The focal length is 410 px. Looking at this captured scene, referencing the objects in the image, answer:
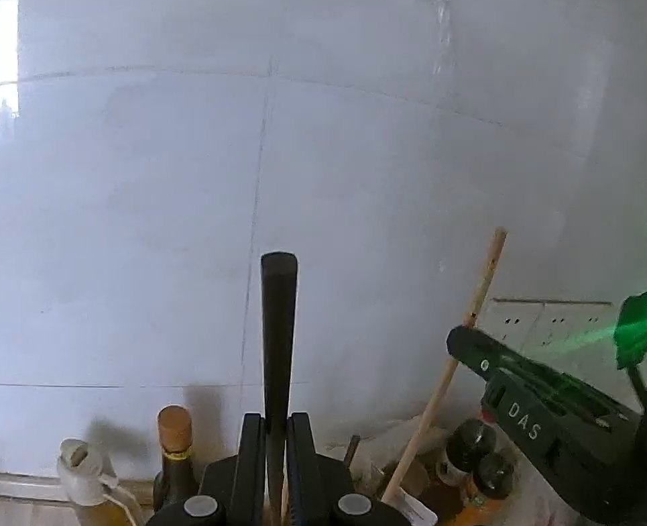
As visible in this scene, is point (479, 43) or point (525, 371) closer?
point (525, 371)

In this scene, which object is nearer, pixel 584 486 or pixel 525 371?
pixel 584 486

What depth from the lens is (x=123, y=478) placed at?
0.424 m

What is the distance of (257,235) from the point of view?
31.6 centimetres

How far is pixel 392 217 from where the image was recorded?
339 millimetres

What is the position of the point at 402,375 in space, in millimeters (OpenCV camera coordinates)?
(90, 123, 442)

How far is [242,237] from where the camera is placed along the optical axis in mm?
313

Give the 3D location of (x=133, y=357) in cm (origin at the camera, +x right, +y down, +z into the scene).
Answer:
(-17.5, 8.5, 34.1)

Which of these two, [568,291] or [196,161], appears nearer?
[196,161]

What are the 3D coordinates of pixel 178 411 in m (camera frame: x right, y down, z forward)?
(-0.130, 0.133, 0.336)

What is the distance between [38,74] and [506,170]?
0.380 meters

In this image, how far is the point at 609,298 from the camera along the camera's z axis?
0.488m

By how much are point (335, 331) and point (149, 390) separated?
193mm

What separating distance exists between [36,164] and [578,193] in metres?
0.497

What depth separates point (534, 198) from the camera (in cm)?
36.8

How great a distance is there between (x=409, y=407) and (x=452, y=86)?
1.191ft

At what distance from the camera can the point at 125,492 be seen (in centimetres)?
33.4

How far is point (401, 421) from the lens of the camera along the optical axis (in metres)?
0.465

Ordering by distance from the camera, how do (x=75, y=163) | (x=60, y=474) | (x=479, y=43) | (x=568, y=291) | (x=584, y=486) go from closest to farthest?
(x=584, y=486)
(x=75, y=163)
(x=479, y=43)
(x=60, y=474)
(x=568, y=291)

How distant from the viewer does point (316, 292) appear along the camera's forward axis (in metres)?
0.359

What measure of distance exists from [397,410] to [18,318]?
427 millimetres

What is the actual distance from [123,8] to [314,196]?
0.196 m

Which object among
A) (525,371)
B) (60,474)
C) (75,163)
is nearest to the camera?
(525,371)
